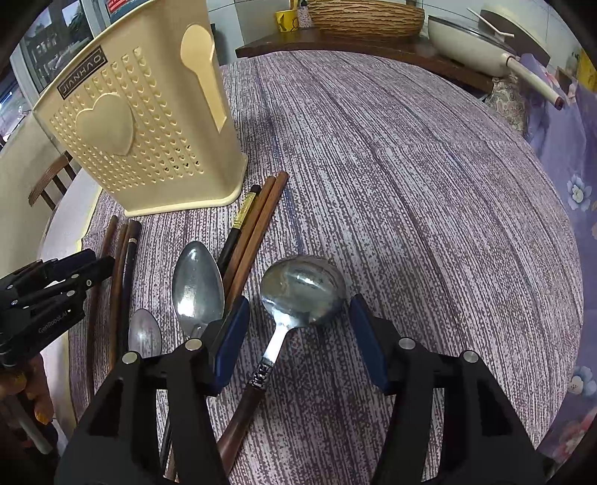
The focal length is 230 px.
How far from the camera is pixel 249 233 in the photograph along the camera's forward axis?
14.9 cm

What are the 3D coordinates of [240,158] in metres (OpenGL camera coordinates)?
(-0.049, 0.068, -0.176)

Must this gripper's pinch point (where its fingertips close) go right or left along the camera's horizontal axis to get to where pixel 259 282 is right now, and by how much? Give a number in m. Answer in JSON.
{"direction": "left", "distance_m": 0.025}

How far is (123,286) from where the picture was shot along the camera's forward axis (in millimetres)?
139

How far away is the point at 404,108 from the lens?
220 mm

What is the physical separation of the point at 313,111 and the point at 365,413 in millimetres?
270

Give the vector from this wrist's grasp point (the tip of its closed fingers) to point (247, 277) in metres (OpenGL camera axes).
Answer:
(-0.033, 0.014, -0.010)

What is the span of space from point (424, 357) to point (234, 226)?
13.4 cm

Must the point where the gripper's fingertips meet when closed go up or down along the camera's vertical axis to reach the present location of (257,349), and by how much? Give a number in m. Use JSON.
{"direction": "down", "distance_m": 0.024}

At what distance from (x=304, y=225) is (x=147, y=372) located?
4.93 inches

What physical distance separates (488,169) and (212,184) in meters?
0.254

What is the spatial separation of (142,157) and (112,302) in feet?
0.366

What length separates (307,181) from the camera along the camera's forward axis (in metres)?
0.173

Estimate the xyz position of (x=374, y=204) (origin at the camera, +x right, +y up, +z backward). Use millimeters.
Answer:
(54, 26, -155)

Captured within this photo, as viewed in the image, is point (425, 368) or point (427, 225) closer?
point (425, 368)

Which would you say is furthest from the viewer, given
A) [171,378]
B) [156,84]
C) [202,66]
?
[202,66]

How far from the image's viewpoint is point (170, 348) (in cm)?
11.9

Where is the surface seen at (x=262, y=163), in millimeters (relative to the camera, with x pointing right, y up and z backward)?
(-31, 67, -190)

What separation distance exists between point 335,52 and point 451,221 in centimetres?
45.1

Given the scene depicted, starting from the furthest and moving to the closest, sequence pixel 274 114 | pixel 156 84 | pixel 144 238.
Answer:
pixel 274 114 > pixel 144 238 > pixel 156 84

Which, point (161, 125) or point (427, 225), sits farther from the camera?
point (427, 225)

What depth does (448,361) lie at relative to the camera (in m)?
0.064

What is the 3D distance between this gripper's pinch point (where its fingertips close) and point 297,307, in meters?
0.020

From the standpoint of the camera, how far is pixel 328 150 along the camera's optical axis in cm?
19.0

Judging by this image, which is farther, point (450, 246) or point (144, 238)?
point (144, 238)

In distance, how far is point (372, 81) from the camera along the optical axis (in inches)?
10.46

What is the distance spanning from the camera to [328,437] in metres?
0.087
